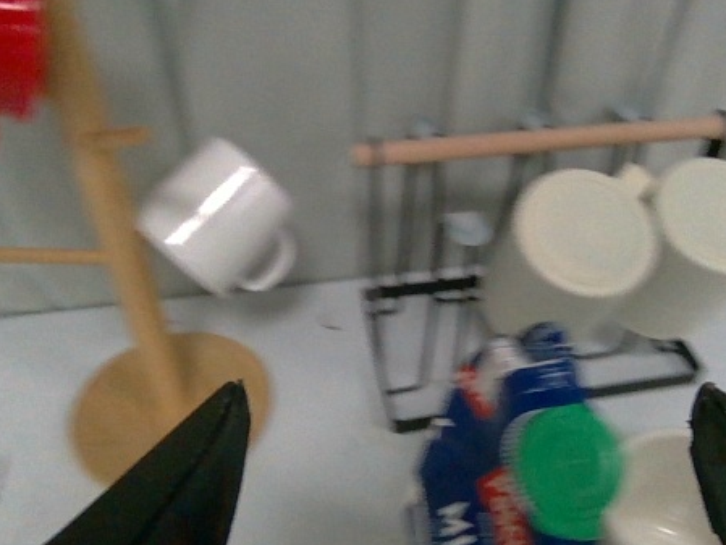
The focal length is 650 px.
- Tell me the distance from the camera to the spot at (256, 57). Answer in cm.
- 36.0 cm
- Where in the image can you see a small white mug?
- (215, 220)
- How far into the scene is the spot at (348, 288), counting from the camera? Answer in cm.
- 52.7 cm
